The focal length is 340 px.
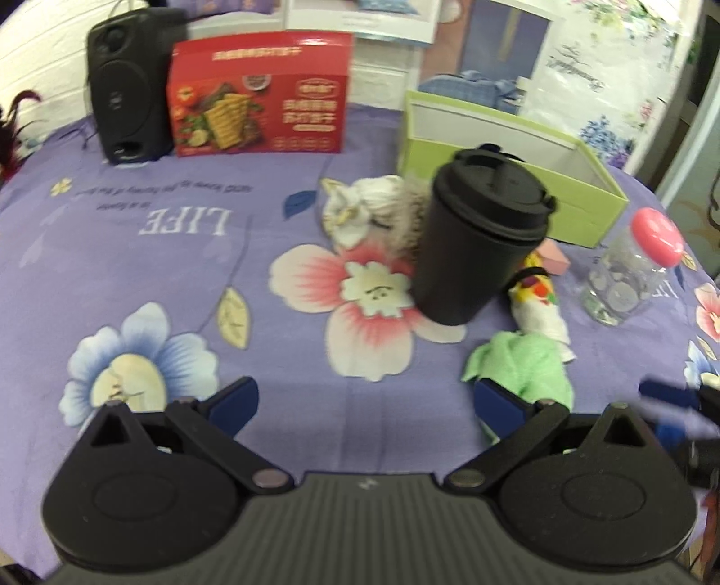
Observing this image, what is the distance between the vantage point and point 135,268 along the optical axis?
24.8 centimetres

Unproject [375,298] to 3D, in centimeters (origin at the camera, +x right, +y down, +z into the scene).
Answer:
(0.4, -0.1, 27.1)

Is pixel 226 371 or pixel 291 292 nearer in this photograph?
pixel 226 371

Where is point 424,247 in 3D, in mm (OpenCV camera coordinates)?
(38, -37, 239)

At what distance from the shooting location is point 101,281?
232 mm

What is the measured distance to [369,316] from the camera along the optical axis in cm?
25.7

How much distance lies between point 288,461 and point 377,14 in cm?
51.6

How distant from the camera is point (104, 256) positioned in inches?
9.81

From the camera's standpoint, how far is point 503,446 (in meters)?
0.072

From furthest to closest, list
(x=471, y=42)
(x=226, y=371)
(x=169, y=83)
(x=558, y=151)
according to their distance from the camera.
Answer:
(x=558, y=151) > (x=471, y=42) > (x=169, y=83) > (x=226, y=371)

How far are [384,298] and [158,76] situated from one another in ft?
1.278

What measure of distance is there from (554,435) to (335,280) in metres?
0.219

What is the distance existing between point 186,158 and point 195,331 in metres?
0.282

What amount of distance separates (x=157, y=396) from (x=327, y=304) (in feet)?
0.476

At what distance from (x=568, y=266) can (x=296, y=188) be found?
1.024 feet

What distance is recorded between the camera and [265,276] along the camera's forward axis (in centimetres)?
26.6

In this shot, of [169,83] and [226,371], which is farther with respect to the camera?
[169,83]

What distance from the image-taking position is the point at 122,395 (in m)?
0.178

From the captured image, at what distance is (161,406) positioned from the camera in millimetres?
182

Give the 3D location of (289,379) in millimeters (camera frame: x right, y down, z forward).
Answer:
(-54, 53, 213)

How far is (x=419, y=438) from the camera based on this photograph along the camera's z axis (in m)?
0.200

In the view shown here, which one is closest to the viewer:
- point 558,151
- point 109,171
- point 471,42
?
point 109,171
